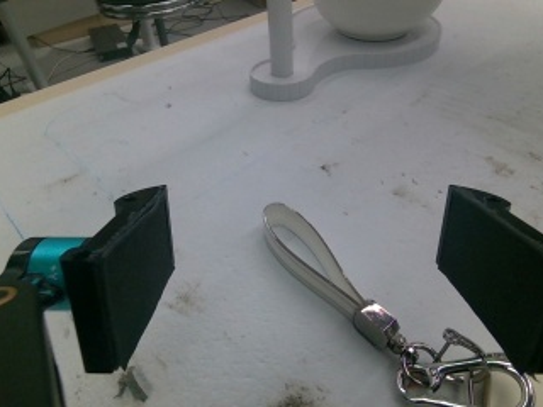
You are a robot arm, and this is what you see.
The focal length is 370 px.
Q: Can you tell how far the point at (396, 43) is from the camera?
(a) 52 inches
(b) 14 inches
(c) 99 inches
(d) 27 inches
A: b
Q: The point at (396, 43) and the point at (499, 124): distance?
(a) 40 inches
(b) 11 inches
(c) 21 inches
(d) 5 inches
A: d
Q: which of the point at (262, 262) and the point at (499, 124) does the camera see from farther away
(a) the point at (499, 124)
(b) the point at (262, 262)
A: a
